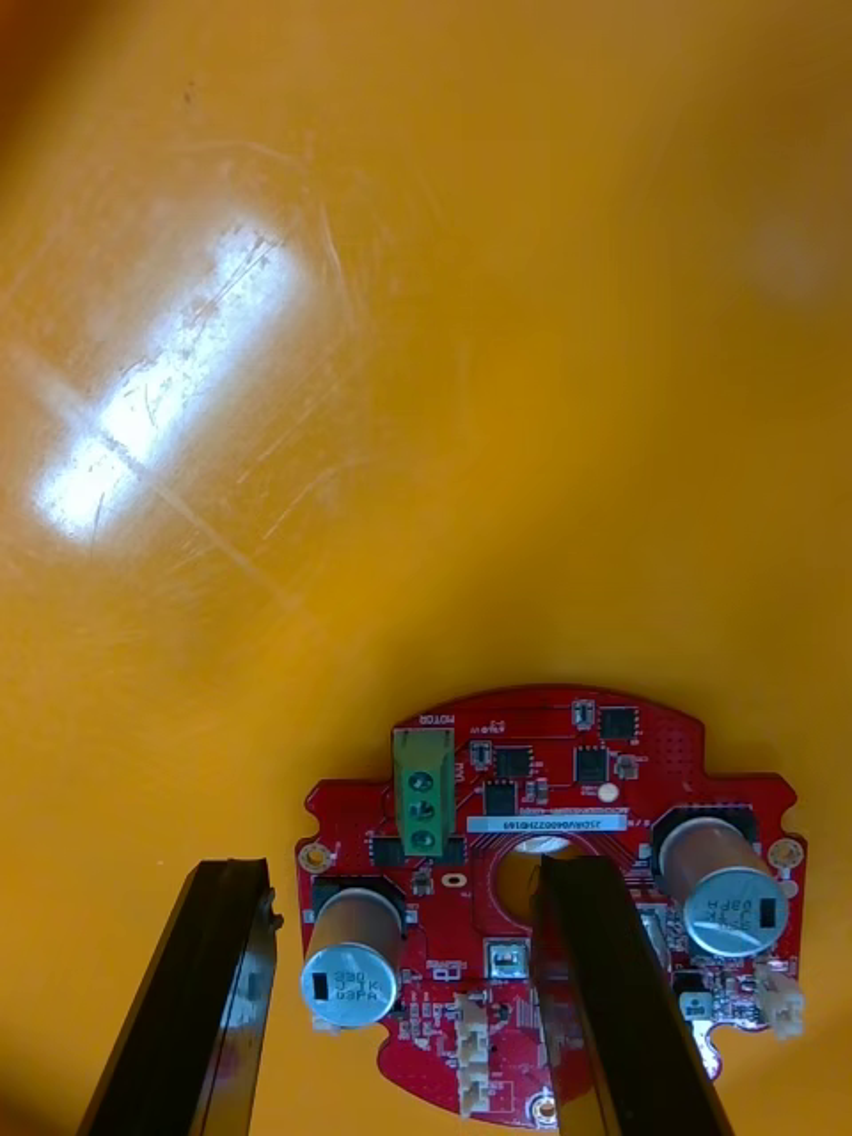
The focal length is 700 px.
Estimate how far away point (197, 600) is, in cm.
11.9
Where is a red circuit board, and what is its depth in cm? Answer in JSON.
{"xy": [448, 932], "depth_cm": 12.9}
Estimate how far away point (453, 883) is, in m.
0.127
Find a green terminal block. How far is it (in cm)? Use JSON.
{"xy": [425, 771], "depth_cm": 11.0}
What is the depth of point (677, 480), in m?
0.109
